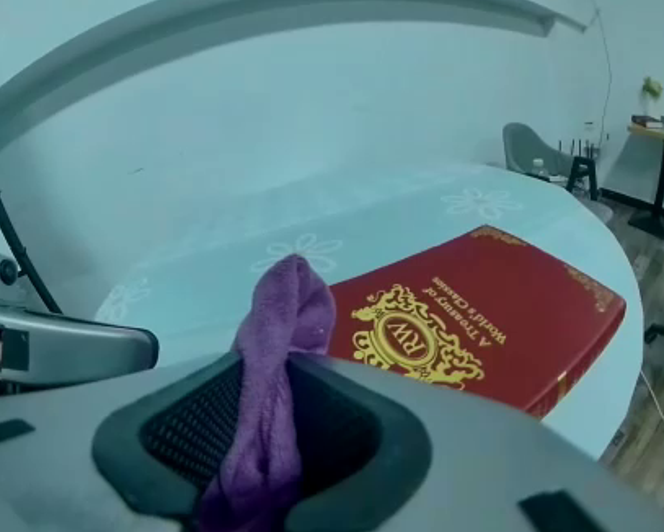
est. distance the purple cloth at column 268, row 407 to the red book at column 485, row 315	0.169 m
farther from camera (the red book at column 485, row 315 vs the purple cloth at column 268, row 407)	the red book
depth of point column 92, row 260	0.707 m
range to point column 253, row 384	0.096 m
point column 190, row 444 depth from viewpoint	0.063 m
